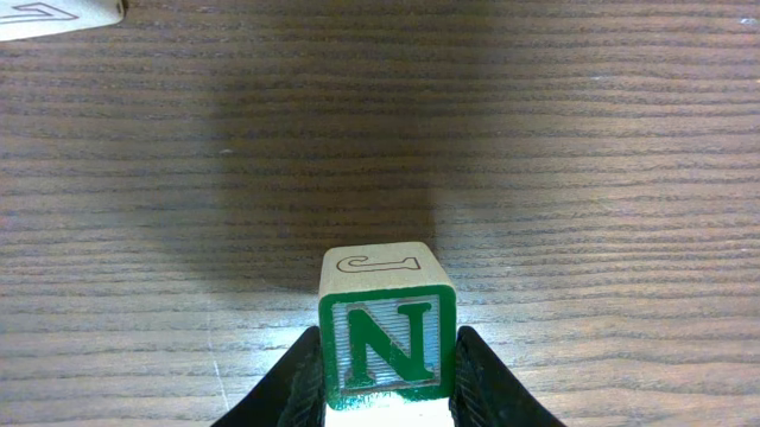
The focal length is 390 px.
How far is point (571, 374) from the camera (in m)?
0.13
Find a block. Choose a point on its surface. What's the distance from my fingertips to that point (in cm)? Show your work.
Where the fingertips would meet: at (379, 350), depth ~ 9.5 cm
Block: at (386, 288), depth ~ 8.0 cm
Forward = object depth - fingertip depth = 8.0 - 9.5 = -1.5 cm
Right of the fingertips ~ 0.2 cm
Down from the fingertips ~ -1.8 cm
Straight-line distance = sqrt(forward**2 + right**2 + down**2) = sqrt((-1.5)**2 + 0.2**2 + (-1.8)**2) = 2.4 cm
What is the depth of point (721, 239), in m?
0.12
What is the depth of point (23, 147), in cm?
9.4
